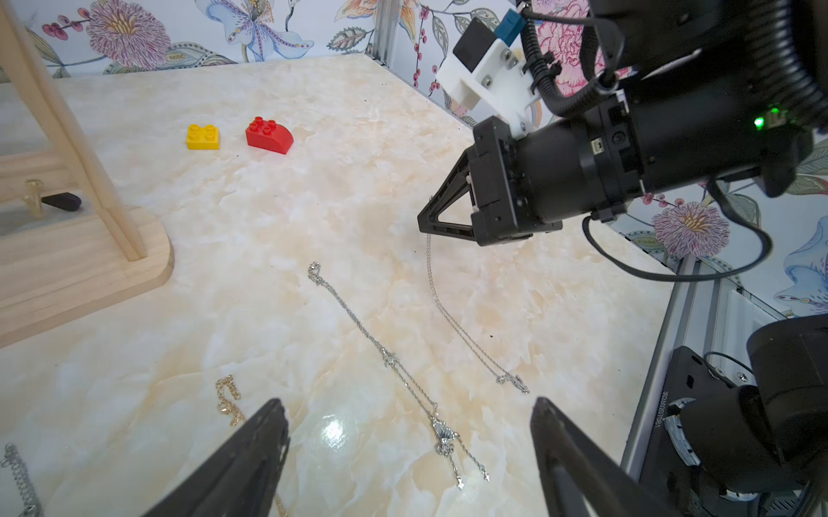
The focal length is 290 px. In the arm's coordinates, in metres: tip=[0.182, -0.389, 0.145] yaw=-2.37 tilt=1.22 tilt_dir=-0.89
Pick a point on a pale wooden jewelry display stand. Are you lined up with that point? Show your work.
Pale wooden jewelry display stand: at (79, 264)
Spot straight below the gripper: (361, 474)
Offset right in the picture ≈ -0.230 m
Offset up in the picture ≈ 0.115 m
Picture right, in the arm's axes = (cos(yaw), sin(yaw)) = (cos(-2.37), sin(-2.37)) = (-0.717, -0.697)
Picture up, in the arm's axes = (-sin(yaw), cos(yaw)) = (0.697, -0.717)
Move = offset right × picture right + offset up × picture up = -0.230 × (-0.717, -0.697) + 0.115 × (0.697, -0.717) = (0.245, 0.078) m
Target = tip + move = (0.182, -0.389) + (0.245, 0.078) = (0.427, -0.311) m
Distance to move = √(0.245² + 0.078²) = 0.257 m
Lined up (within 0.02 m)? 0.257 ≥ 0.02, so no
